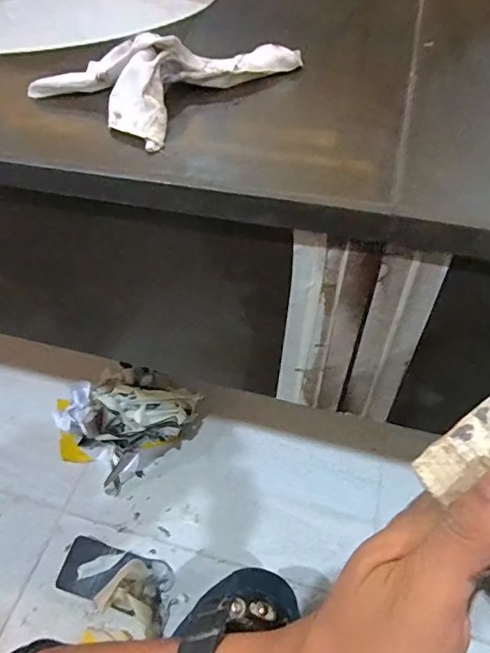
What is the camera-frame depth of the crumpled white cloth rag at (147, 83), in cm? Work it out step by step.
Edges: (28, 95), (302, 62)
True size across the line of sight ≈ 18.1 cm
Apparent size = √((302 − 28)² + (95 − 62)²) = 276 px
Focal length ≈ 460 px
Distance = focal length × true size ÷ apparent size = 460 × 18.1 ÷ 276 = 30.2 cm
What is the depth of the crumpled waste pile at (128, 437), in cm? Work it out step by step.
Edges: (66, 461), (171, 382)
True size across the line of sight ≈ 28.7 cm
Apparent size = √((171 − 66)² + (461 − 382)²) = 131 px
Distance = focal length × true size ÷ apparent size = 460 × 28.7 ÷ 131 = 100.8 cm
